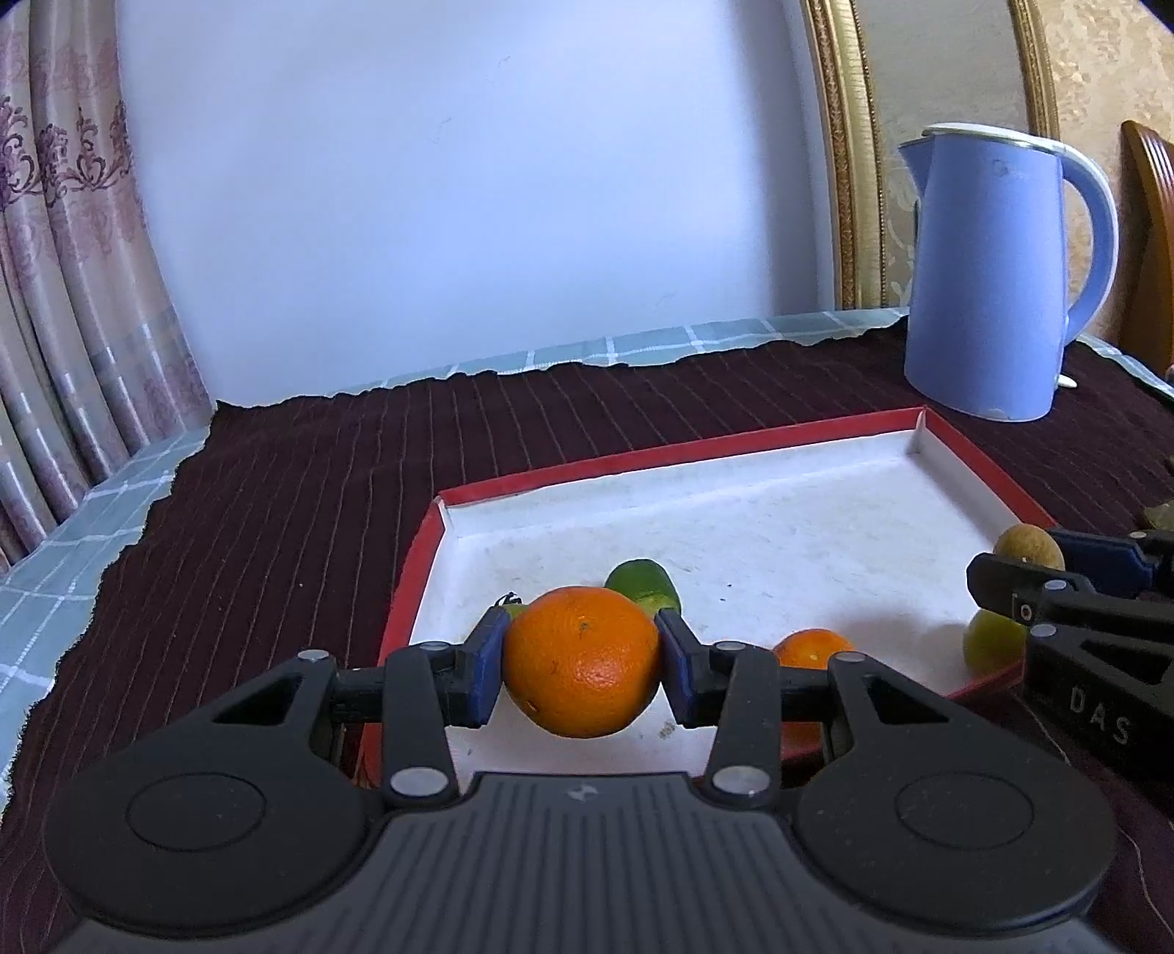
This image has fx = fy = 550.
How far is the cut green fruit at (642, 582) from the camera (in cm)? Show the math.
Real size ≈ 3.4 cm
Edges: (617, 566), (681, 608)
Size in the image = √((681 - 617)² + (608 - 566)²) = 77 px
Distance = focal length × real size / size in the image = 550 × 3.4 / 77 = 24.3 cm
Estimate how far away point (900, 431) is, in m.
0.315
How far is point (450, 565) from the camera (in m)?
0.304
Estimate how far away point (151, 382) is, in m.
0.889
